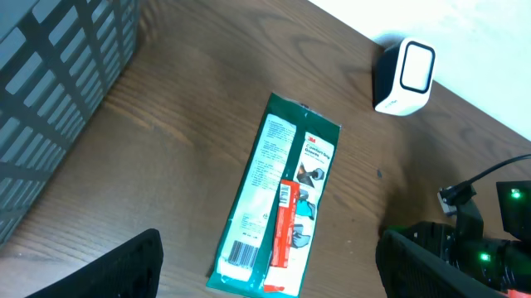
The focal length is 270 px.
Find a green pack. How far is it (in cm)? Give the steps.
Location: (295, 141)
Opposite edges: (238, 189), (316, 214)
Apparent size = √((316 - 238)² + (214 - 189)²) = 82 px
Physical size ≈ 12.9 cm
Distance from the camera = focal length × physical size / apparent size = 270 × 12.9 / 82 = 42.5 cm
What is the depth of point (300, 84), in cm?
47.2
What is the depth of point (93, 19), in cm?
20.9
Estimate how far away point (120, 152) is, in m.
0.350
